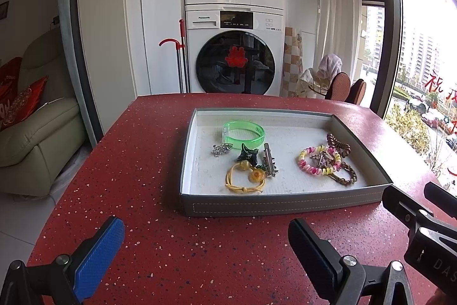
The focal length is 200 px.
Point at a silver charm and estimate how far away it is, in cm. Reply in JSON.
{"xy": [223, 148], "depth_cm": 29.6}
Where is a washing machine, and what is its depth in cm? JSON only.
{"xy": [235, 45], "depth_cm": 101.4}
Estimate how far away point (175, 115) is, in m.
0.418
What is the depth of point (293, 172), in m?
0.256
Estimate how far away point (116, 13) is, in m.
0.650
